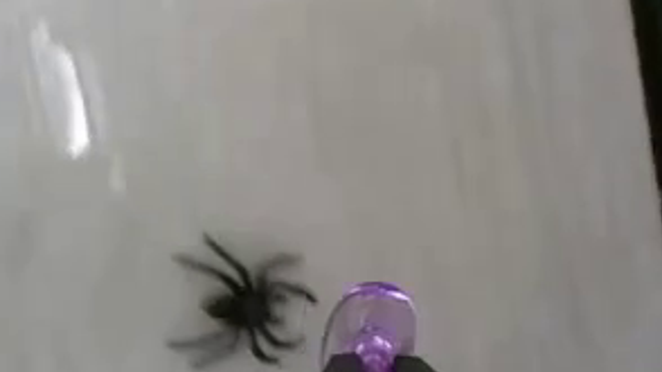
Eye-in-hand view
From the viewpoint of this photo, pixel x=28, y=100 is 14.8 centimetres away.
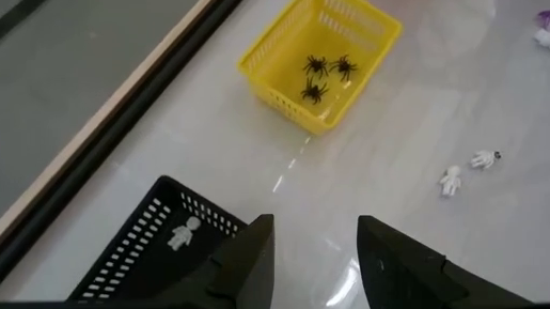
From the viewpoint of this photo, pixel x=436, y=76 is 41.2 centimetres away.
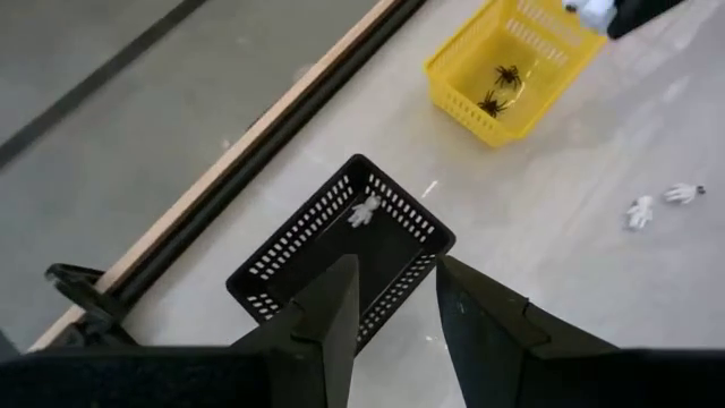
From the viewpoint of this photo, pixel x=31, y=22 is 145.2 centimetres away.
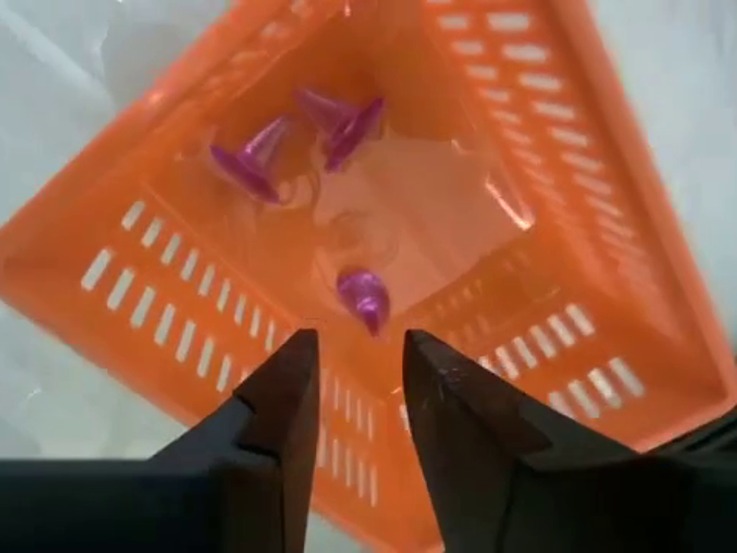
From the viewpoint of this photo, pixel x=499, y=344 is 18.8 centimetres away.
